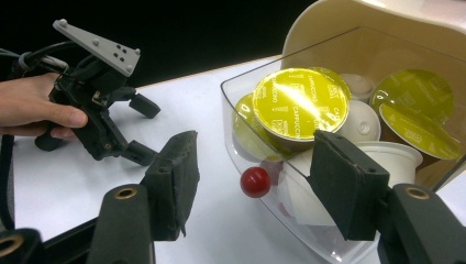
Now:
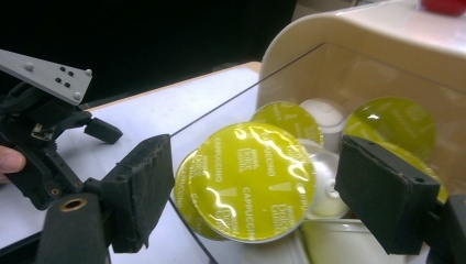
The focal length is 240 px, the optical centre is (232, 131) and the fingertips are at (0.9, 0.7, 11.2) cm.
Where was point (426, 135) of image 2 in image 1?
[445, 103]
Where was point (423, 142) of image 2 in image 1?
[442, 109]
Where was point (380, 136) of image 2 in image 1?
[404, 103]
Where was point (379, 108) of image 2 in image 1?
[404, 79]
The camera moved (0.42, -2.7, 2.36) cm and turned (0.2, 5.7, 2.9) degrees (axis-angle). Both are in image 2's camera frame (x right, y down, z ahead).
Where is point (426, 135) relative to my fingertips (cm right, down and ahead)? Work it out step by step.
In image 1: (445, 103)
Lens distortion: small
Corrected for the turn = (445, 103) rotated by (-0.2, -5.7, -2.9) degrees = (404, 97)
Shift in y = 97 - 135 = -38 px
Pixels from centre = 97 - 131 = -34 px
Depth = (focal length × move down - pixels from centre × move ahead) / shift = (240 × (-2.7) - (-34) × 2.36) / (-38) = (-648 - (-80.24)) / (-38) = -567.76 / (-38) = 14.9 cm
Right of the camera ≈ 12.2 cm
Down from the camera ≈ 0.3 cm
Offset = (right, down, depth) - fingertips = (12.2, 0.3, 14.9) - (0.9, 0.7, 11.2) = (11.3, -0.4, 3.7) cm
Would closing now pinch that exact spot? no
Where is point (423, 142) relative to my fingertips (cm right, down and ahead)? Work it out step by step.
In image 1: (442, 109)
Lens distortion: small
Corrected for the turn = (442, 109) rotated by (-0.2, -5.7, -2.9) degrees = (402, 102)
Shift in y = 102 - 142 = -40 px
Pixels from centre = 102 - 131 = -29 px
Depth = (focal length × move down - pixels from centre × move ahead) / shift = (240 × (-2.7) - (-29) × 2.36) / (-40) = (-648 - (-68.44)) / (-40) = -579.56 / (-40) = 14.5 cm
Right of the camera ≈ 11.7 cm
Down from the camera ≈ 0.6 cm
Offset = (right, down, depth) - fingertips = (11.7, 0.6, 14.5) - (0.9, 0.7, 11.2) = (10.8, -0.1, 3.3) cm
Would closing now pinch that exact spot? no
